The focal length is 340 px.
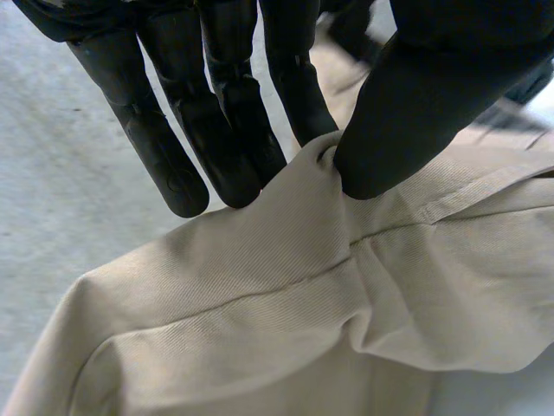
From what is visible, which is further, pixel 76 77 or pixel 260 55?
pixel 260 55

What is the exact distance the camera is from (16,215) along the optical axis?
0.54 metres

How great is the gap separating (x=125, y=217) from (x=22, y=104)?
0.25 m

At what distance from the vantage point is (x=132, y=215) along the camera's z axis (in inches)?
24.96

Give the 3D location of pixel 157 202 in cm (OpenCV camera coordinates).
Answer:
(-23.3, -1.7, 66.0)

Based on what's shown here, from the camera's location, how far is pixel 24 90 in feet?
1.86

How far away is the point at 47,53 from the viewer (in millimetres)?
588

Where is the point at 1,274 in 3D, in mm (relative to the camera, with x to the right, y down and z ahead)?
(-431, 99, 525)

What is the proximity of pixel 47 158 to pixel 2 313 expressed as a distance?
0.26 metres

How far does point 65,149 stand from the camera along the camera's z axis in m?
0.59

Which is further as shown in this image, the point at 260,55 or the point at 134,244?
the point at 260,55

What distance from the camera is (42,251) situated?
1.822 ft

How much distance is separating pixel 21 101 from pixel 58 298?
0.33 meters

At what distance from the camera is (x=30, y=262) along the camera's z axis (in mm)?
546

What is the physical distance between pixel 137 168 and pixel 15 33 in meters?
0.29

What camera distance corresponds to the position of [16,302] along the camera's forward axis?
0.53m

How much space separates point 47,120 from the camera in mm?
578

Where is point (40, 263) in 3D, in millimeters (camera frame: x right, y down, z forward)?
(-390, 85, 552)

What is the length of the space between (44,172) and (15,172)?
0.130 feet

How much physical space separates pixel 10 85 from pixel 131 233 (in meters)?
0.31
